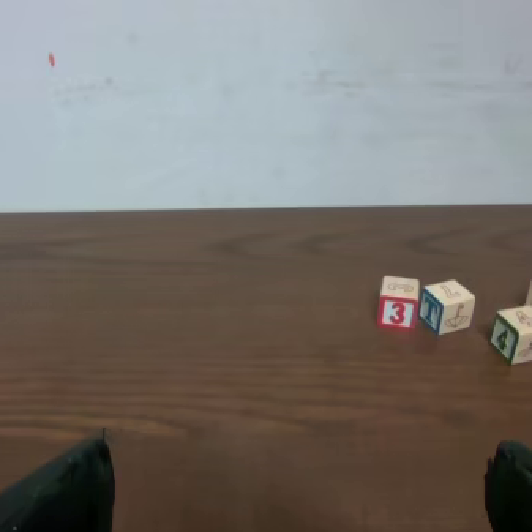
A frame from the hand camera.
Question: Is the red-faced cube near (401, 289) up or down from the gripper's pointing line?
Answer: In the gripper frame, pointing straight at the red-faced cube near (401, 289) requires the gripper to move down.

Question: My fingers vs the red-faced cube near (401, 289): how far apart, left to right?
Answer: The lateral shift required before the jaws line up with the red-faced cube near (401, 289) is 7.9 cm right.

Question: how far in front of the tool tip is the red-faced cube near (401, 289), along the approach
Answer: For the fingertips to be even with the red-faced cube near (401, 289), the arm must advance 29.5 cm.

